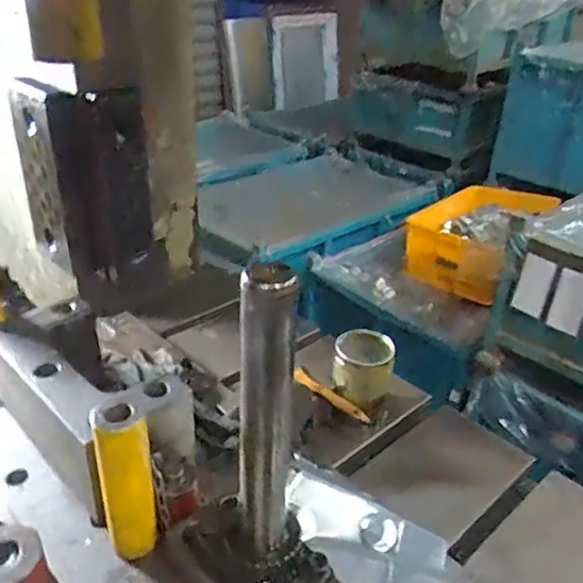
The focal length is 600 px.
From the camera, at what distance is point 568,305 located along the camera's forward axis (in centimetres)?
152.0

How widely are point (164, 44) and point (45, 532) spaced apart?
846mm

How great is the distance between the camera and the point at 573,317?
1.525m

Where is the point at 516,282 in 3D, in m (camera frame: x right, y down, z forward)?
(0.604, -0.024, 1.610)

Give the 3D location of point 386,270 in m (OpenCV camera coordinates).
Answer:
(0.358, -0.078, 2.257)

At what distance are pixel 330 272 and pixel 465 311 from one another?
0.500 m

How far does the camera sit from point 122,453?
44.3 centimetres

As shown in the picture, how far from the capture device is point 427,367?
1.975 meters

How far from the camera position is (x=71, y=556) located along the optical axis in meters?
0.492

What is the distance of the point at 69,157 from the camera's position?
1.463ft

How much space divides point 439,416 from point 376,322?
4.234 ft

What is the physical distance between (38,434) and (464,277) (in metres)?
1.563

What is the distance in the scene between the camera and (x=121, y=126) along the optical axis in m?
0.435

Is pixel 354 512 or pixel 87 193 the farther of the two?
pixel 354 512

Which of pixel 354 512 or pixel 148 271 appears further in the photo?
pixel 148 271

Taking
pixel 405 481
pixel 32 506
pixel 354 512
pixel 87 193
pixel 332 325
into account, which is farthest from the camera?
pixel 332 325

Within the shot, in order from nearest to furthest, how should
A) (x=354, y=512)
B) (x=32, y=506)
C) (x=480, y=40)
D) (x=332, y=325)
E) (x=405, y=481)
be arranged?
(x=32, y=506) < (x=354, y=512) < (x=405, y=481) < (x=332, y=325) < (x=480, y=40)

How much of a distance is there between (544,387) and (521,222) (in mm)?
499

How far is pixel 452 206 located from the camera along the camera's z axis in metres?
2.381

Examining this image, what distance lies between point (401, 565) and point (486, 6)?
8.326 ft

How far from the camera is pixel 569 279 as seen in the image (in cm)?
148.8

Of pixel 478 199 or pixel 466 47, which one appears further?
pixel 466 47

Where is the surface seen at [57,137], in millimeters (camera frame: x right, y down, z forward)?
(-171, -113, 440)
